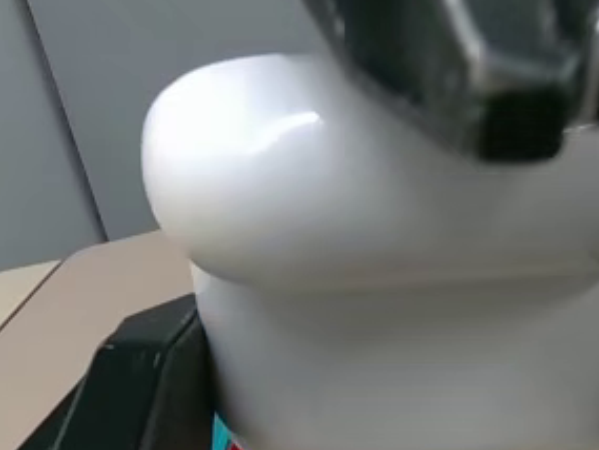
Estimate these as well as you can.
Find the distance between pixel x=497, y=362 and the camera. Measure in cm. 8.2 centimeters, roughly.
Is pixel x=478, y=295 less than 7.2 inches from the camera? Yes
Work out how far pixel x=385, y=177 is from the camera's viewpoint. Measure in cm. Approximately 6.7 centimeters.
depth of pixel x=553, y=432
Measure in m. Looks like 0.085 meters.
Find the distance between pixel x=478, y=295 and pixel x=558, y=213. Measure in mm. Approximately 15 millimeters.
